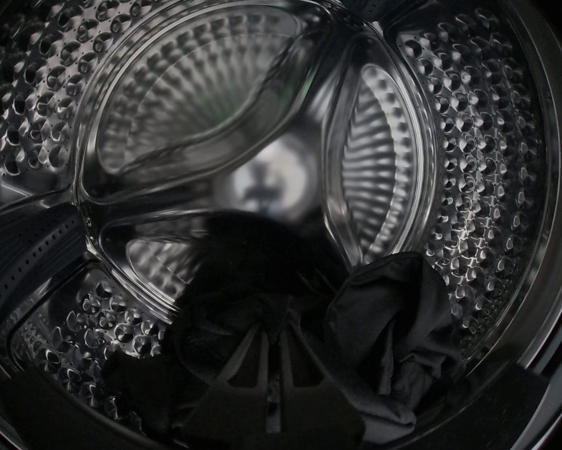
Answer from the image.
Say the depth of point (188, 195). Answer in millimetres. Approx. 147 millimetres.
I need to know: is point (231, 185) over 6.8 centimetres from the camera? Yes.
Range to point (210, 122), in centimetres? Approx. 13.9 centimetres.
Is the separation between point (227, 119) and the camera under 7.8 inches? Yes.
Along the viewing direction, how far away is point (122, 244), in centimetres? Approx. 16.6 centimetres.
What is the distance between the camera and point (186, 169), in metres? Approx. 0.141 metres.
